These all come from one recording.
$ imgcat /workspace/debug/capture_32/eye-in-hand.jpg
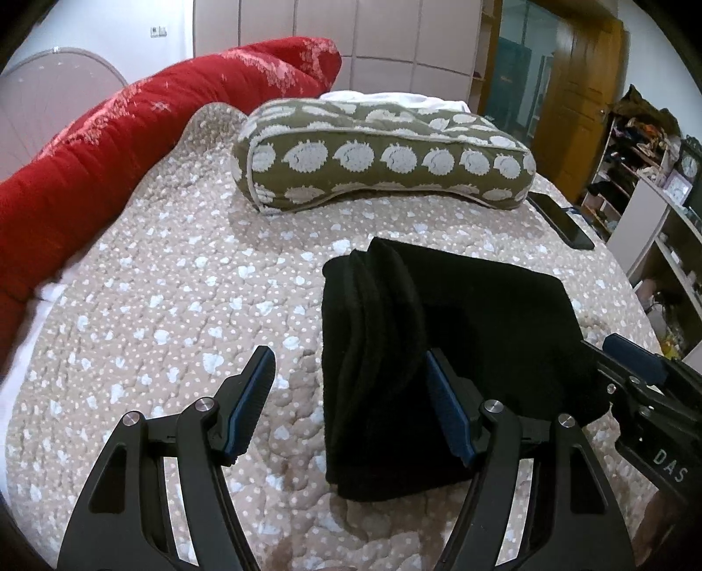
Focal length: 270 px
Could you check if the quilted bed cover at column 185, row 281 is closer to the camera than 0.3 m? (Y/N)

Y.

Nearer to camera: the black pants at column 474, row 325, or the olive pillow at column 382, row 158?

The black pants.

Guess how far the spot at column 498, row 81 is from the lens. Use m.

1.958 m.

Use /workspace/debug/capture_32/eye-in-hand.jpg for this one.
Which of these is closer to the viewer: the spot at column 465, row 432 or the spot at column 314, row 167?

The spot at column 465, row 432.

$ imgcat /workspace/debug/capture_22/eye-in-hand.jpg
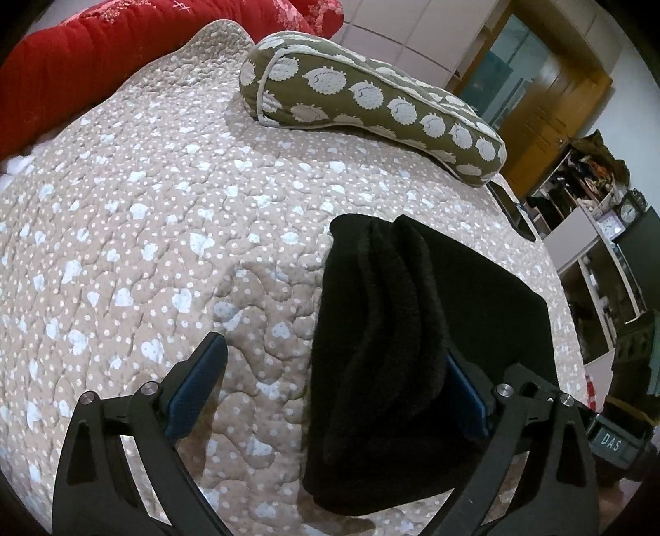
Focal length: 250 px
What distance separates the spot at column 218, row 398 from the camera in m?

0.101 m.

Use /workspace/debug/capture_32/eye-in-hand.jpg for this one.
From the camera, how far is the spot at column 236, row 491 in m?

0.114 m.

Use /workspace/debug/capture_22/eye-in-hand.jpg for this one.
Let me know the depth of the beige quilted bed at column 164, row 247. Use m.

0.130 m.

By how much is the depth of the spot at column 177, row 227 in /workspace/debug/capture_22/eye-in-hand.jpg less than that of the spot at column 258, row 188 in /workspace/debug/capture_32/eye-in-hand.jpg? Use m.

0.133 m.

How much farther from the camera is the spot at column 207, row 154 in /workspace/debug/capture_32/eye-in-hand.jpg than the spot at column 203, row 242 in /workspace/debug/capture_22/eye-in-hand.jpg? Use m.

0.243 m.

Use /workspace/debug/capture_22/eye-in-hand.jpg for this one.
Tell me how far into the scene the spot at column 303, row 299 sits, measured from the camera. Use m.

0.145 m.

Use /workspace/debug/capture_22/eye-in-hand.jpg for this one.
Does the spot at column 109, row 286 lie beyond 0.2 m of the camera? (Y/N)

N.

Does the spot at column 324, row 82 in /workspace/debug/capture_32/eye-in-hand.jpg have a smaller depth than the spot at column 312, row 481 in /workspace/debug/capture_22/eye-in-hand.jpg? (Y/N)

N.

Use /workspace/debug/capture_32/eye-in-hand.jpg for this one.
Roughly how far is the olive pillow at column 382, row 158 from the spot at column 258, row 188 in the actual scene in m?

0.140 m.

